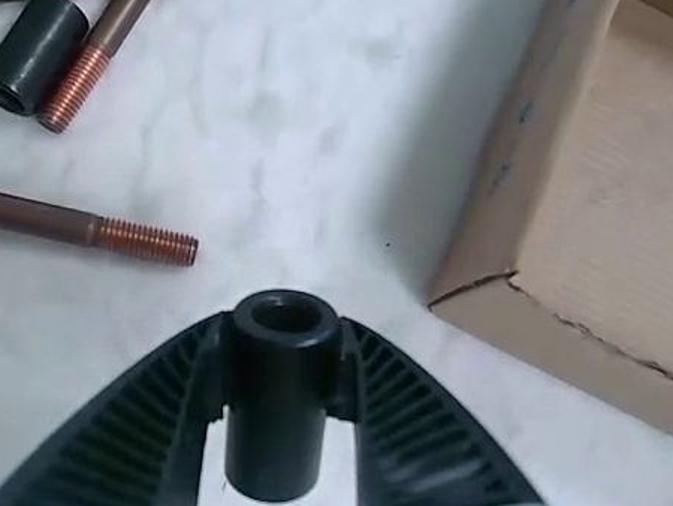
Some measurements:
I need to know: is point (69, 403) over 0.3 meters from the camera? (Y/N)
N
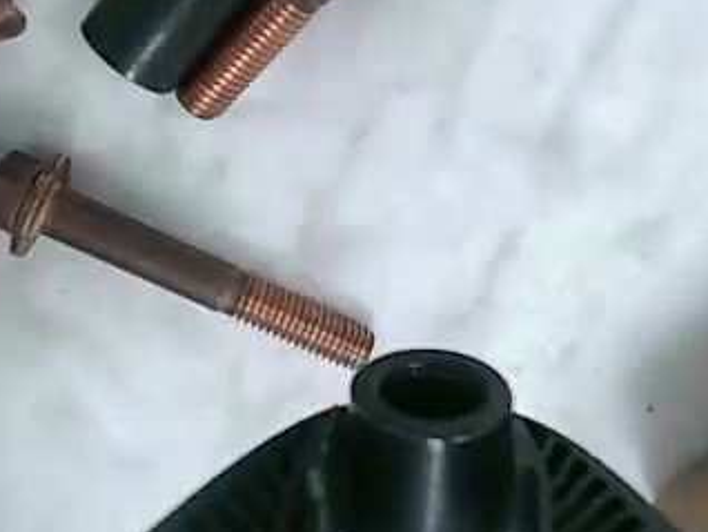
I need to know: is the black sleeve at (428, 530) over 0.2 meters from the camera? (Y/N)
N
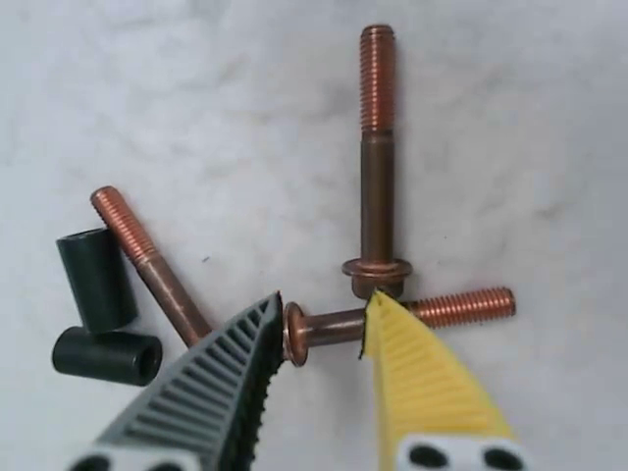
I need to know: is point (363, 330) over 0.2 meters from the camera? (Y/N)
N
